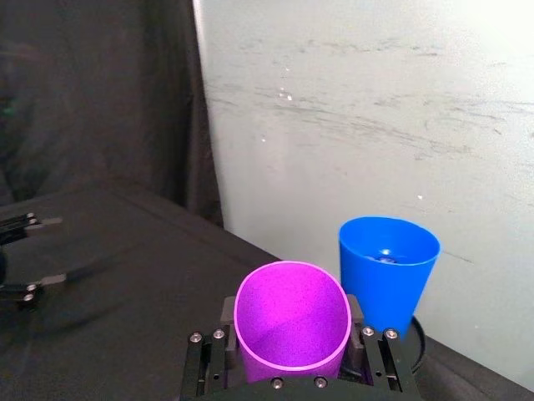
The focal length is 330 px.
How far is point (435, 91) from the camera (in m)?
0.518
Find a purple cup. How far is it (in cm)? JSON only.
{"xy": [292, 311], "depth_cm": 17.2}
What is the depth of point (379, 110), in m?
0.596
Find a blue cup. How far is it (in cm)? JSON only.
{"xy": [388, 254], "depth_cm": 24.7}
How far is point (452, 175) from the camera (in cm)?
54.0
